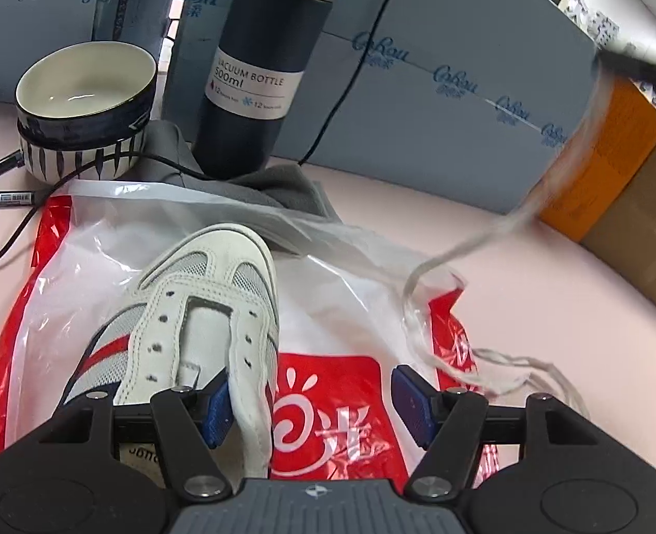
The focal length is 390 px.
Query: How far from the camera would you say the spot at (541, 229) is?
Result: 55.9 centimetres
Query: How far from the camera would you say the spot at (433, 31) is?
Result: 30.2 centimetres
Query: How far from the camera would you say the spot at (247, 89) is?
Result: 24.1 centimetres
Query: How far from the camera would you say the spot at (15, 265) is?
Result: 19.3 centimetres
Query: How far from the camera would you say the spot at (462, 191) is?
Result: 46.9 centimetres
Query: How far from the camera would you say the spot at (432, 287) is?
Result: 29.5 centimetres
